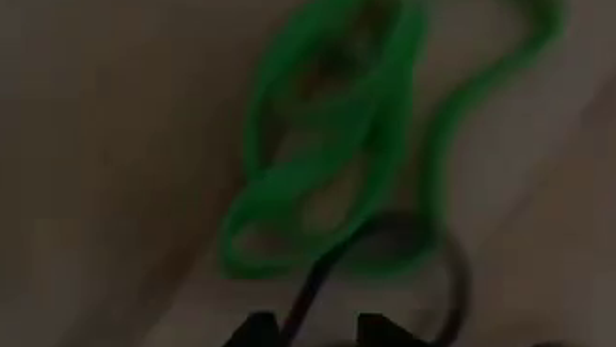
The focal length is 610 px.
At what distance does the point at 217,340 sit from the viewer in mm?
117

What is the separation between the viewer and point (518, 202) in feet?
0.410

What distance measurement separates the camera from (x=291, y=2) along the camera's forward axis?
0.104 meters

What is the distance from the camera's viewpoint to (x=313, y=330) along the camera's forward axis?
12.3 centimetres

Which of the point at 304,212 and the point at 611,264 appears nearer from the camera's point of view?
the point at 304,212

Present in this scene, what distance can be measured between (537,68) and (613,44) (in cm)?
1.5

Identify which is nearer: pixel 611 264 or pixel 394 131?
pixel 394 131

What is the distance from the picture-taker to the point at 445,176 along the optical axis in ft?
0.389

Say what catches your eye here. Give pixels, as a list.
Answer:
- green band (347, 112)

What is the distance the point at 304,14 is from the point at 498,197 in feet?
0.175

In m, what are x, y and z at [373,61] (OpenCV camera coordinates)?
(0.011, -0.019, 0.108)

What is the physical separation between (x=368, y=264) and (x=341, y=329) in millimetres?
16

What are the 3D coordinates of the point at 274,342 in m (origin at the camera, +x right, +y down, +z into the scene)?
(-0.005, 0.025, 0.087)

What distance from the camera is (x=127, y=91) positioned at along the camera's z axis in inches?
4.01

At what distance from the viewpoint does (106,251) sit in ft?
0.355

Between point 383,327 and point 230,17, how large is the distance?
56 millimetres

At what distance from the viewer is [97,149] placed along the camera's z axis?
0.103 meters
